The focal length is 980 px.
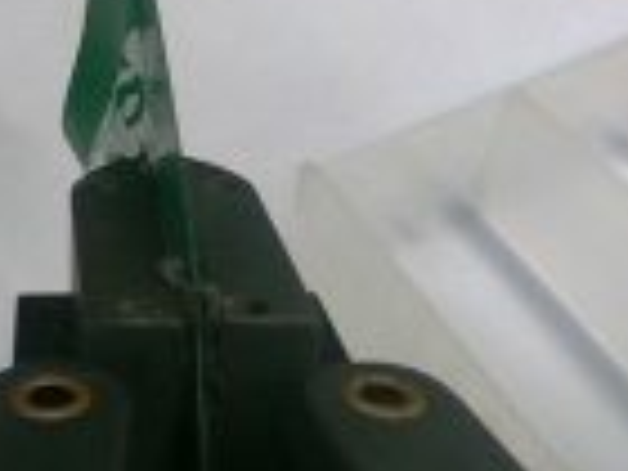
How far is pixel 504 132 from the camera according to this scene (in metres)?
0.365

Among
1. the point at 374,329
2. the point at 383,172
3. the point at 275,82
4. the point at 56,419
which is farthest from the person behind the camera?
the point at 275,82

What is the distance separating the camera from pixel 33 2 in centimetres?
44.8

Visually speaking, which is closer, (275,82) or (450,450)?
(450,450)

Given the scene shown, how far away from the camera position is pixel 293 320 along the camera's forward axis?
0.081 meters

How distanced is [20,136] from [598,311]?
22.9cm

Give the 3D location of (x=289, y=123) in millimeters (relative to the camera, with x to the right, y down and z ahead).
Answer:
(-12, -47, 417)

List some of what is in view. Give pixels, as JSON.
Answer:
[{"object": "pouch", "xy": [118, 69]}]

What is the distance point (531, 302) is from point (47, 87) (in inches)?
8.41

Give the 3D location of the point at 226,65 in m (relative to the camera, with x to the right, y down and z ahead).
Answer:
(-0.039, -0.075, 0.433)

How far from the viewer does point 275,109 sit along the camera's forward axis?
1.379 ft

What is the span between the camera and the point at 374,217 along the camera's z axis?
1.208 ft

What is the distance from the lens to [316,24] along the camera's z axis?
1.486 ft

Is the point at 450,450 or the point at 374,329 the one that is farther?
the point at 374,329

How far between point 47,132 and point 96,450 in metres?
0.355

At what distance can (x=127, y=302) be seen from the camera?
0.082 meters

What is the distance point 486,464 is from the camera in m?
0.068

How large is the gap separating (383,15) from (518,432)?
257 millimetres
